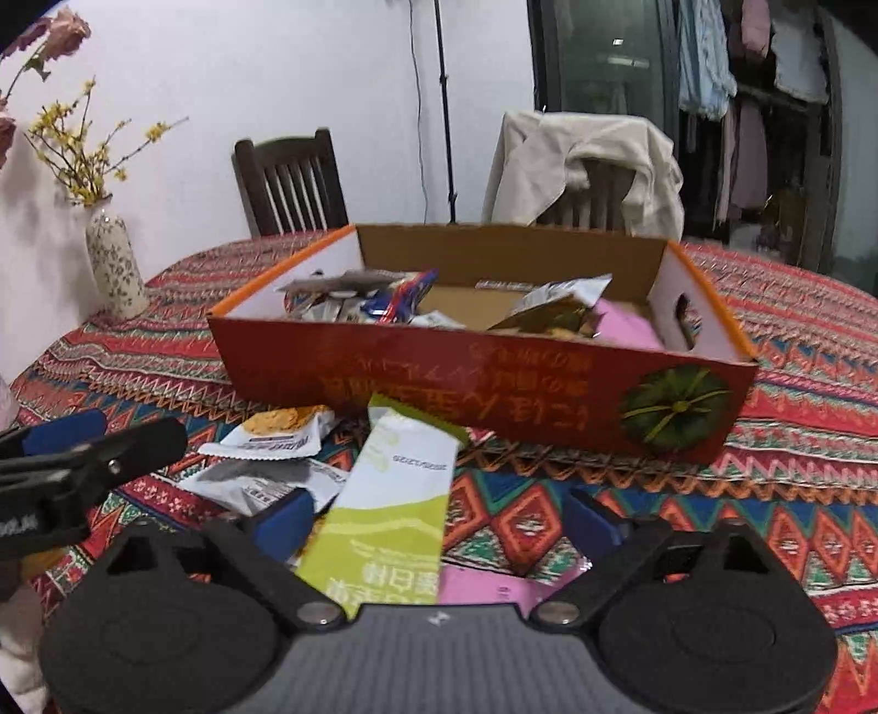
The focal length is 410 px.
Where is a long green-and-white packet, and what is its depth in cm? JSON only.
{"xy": [395, 505], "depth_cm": 15.5}
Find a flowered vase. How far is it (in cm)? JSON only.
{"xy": [116, 263], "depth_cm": 42.1}
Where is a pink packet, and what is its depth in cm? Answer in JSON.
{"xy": [483, 585], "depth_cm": 15.3}
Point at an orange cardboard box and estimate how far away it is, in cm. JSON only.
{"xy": [494, 378], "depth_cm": 19.9}
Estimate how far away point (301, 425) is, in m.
0.208
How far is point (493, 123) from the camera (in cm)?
149.5
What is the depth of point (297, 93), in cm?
86.2
